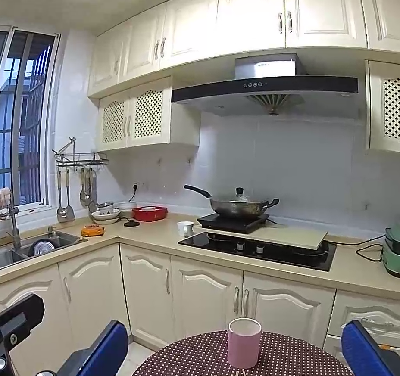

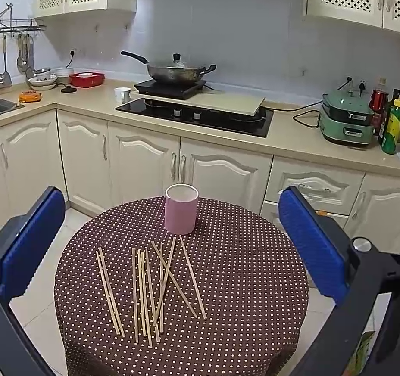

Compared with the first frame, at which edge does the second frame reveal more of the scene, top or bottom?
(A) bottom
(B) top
A
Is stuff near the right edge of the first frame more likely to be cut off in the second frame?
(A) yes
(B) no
B
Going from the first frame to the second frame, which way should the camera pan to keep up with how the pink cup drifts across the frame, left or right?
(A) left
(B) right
A
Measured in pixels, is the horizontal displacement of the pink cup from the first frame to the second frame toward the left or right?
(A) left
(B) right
A
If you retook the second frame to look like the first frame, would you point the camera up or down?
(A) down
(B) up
B
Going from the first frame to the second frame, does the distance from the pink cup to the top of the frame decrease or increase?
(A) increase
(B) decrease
B
